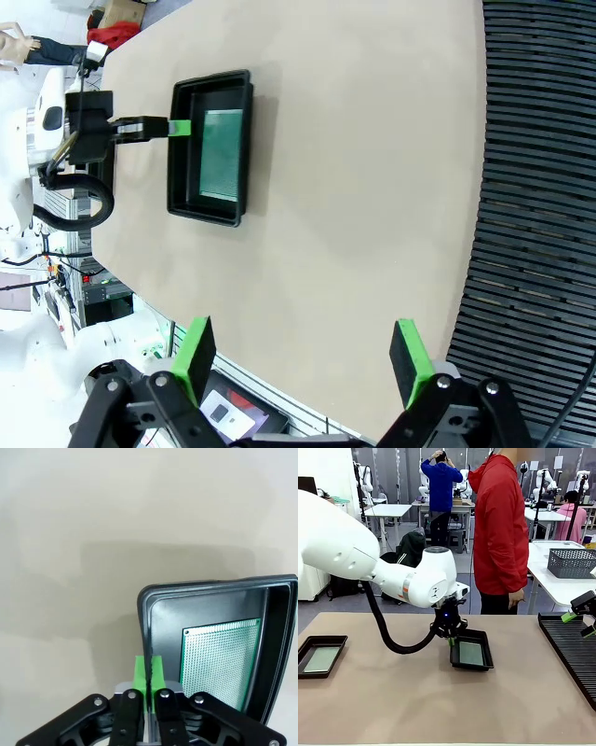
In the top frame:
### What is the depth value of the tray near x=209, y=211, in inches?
17.9

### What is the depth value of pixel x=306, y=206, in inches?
14.6

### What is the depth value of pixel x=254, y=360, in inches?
17.7

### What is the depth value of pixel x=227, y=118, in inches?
16.9

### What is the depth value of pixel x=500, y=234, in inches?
9.0

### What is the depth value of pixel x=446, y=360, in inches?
11.1

